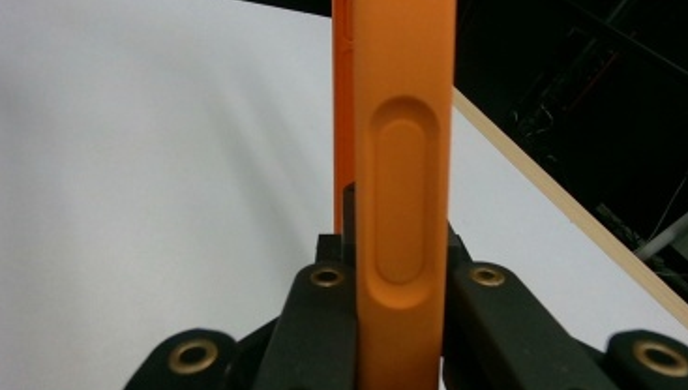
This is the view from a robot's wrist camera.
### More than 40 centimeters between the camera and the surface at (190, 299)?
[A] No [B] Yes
[A]

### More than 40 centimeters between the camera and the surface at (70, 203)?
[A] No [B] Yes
[A]

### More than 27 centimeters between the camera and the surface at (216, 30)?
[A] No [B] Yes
[B]

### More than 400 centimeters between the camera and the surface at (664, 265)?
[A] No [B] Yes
[A]

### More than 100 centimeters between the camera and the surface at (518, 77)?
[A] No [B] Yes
[B]

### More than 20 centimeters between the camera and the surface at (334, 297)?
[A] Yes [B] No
[B]

